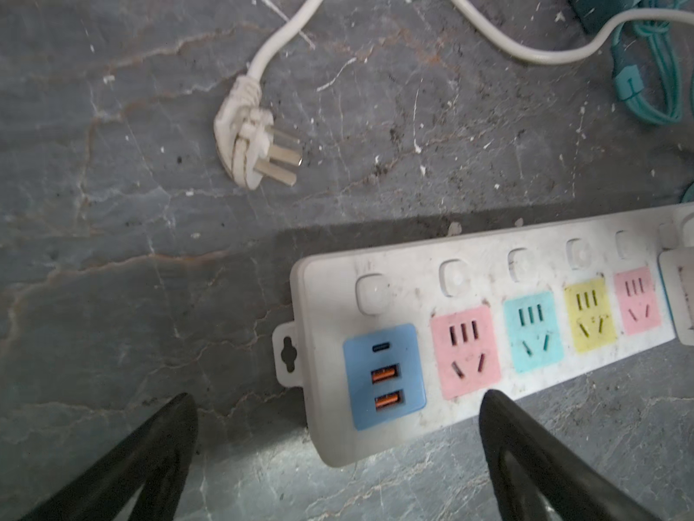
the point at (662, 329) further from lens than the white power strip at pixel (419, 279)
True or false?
true
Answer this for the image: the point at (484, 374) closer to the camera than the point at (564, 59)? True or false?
true
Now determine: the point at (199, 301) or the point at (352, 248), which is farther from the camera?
the point at (352, 248)
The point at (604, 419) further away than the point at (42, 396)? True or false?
true
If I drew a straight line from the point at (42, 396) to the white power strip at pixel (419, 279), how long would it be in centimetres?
15.7 cm
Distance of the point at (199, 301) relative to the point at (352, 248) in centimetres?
7.8 cm
